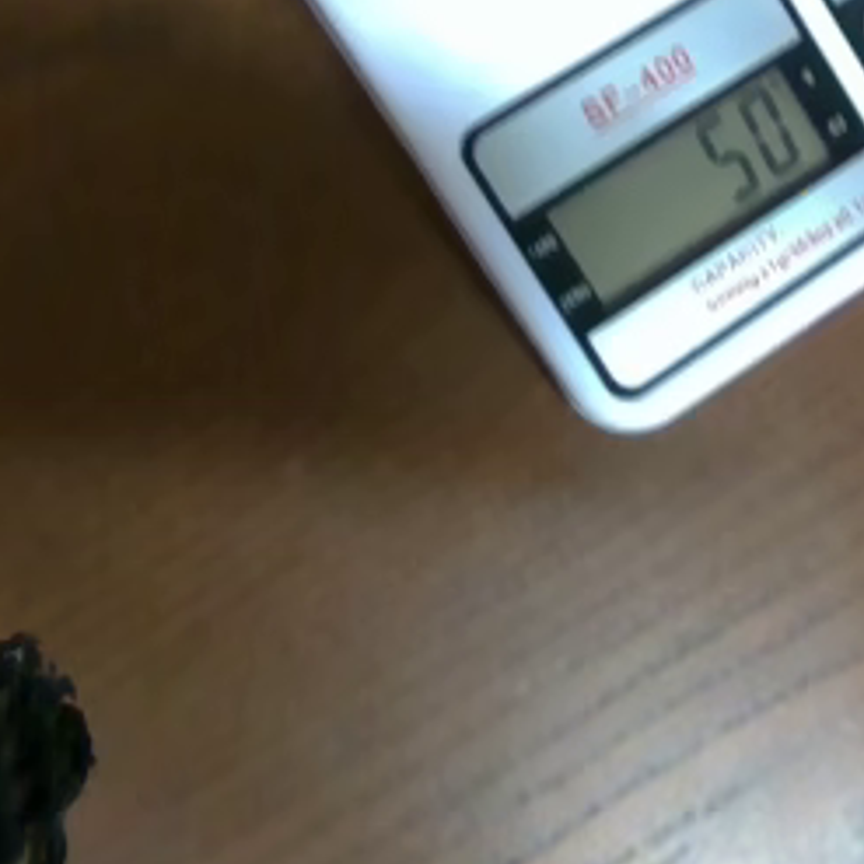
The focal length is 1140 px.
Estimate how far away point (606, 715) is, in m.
0.208
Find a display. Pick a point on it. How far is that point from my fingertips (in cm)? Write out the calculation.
Where the fingertips would meet: at (581, 725), depth: about 9.5 cm
Display: at (729, 162), depth: about 20.6 cm
Forward = object depth - fingertip depth = 20.6 - 9.5 = 11.1 cm
Right of the fingertips: about 2.6 cm
Down from the fingertips: about -6.3 cm
Straight-line distance = sqrt(forward^2 + right^2 + down^2) = sqrt(11.1^2 + 2.6^2 + (-6.3)^2) = 13.0 cm
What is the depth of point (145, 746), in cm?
19.5
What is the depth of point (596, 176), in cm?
20.0
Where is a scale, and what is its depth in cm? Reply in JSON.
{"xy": [736, 36], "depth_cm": 20.7}
